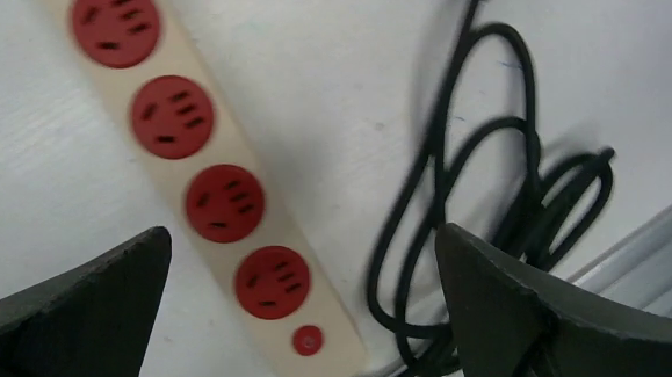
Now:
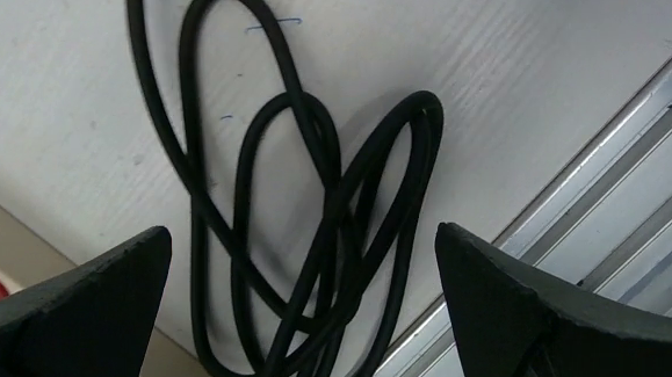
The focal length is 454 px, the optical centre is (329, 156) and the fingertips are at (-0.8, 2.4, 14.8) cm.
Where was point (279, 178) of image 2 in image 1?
[477, 177]
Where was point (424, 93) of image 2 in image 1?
[612, 150]
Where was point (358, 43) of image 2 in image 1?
[565, 103]
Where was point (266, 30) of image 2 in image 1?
[524, 71]
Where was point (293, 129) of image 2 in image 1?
[502, 145]
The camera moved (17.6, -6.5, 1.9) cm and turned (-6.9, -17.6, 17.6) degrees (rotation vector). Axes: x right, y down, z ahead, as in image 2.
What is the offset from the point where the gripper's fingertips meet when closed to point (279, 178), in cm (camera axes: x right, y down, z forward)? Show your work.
Same point in image 1: (477, 177)
Lens distortion: small
Corrected for the turn = (477, 177) rotated by (6.9, 17.6, -17.6) degrees = (645, 44)
Parallax in x = 645 − 279 = 366 px
Pixels from centre = 645 − 329 = 316 px
Depth = (focal length × move right − pixels from centre × move ahead) ÷ parallax = (454 × 17.6 − 316 × 1.9) ÷ 366 = (7990.4 − 600.4) ÷ 366 = 7390 ÷ 366 = 20.2 cm
Right of the camera = (x − centre x) × depth ÷ focal length = (279 − 329) × 20.2 ÷ 454 = -2.2 cm
Down from the camera = (y − centre y) × depth ÷ focal length = (178 − 156) × 20.2 ÷ 454 = 1.0 cm
From the fingertips = (right, down, depth) − fingertips = (-2.2, 1.0, 20.2) − (-0.8, 2.4, 14.8) = (-1.4, -1.4, 5.4) cm
Would closing now pinch that exact spot? no
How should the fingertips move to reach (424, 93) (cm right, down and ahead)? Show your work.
Same point in image 1: (612, 150)
Lens distortion: small
Corrected for the turn = (612, 150) rotated by (6.9, 17.6, -17.6) degrees = (838, -56)
Parallax in x = 838 − 424 = 414 px
Pixels from centre = 838 − 329 = 509 px
Depth = (focal length × move right − pixels from centre × move ahead) ÷ parallax = (454 × 17.6 − 509 × 1.9) ÷ 414 = (7990.4 − 967.1) ÷ 414 = 7023.3 ÷ 414 = 17.0 cm
Right of the camera = (x − centre x) × depth ÷ focal length = (424 − 329) × 17.0 ÷ 454 = 3.6 cm
Down from the camera = (y − centre y) × depth ÷ focal length = (93 − 156) × 17.0 ÷ 454 = -2.4 cm
From the fingertips = (right, down, depth) − fingertips = (3.6, -2.4, 17.0) − (-0.8, 2.4, 14.8) = (4.4, -4.8, 2.2) cm
Would closing now pinch that exact spot? no
